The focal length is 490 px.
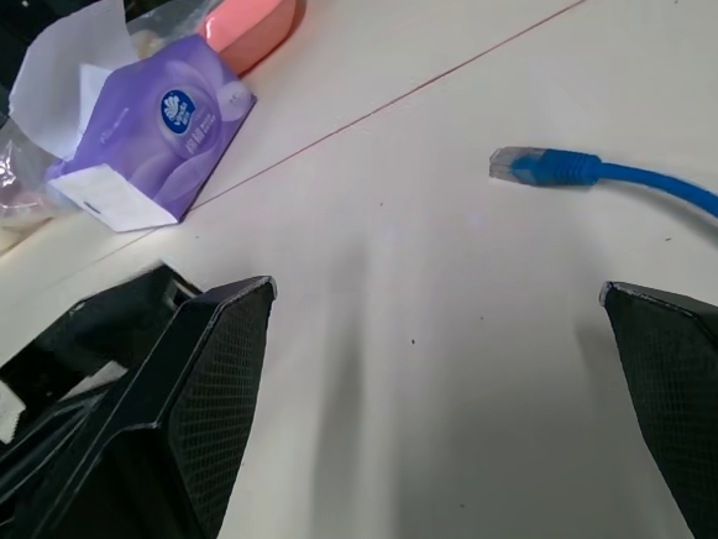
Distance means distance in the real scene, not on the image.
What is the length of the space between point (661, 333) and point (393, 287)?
98 mm

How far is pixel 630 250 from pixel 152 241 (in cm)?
27.0

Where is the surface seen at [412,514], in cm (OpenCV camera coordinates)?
(1.3, 6.2, 12.2)

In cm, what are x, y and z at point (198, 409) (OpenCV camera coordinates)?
(-2.2, 1.9, 6.7)

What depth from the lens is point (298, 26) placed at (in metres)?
0.377

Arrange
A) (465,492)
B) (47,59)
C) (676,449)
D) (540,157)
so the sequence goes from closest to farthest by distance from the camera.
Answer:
(676,449) → (465,492) → (540,157) → (47,59)

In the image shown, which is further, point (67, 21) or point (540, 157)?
point (67, 21)

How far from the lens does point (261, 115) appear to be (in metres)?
0.318

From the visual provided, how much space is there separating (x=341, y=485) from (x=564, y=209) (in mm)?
106

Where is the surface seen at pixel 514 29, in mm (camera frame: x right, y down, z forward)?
(71, -110, 222)

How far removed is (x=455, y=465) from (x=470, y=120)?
0.448 ft

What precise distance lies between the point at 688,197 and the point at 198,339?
0.126 meters

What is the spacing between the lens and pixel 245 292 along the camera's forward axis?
8.8 cm

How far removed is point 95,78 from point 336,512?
0.339 metres

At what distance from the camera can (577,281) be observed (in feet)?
0.443

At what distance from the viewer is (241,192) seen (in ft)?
0.905

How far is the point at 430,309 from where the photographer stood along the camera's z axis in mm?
156

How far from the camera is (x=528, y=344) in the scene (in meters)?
0.132

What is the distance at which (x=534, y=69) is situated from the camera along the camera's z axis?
197mm

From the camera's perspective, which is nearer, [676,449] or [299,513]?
[676,449]

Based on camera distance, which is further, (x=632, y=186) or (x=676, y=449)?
(x=632, y=186)

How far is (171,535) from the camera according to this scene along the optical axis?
6.4 centimetres

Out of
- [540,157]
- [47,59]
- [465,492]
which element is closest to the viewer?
[465,492]
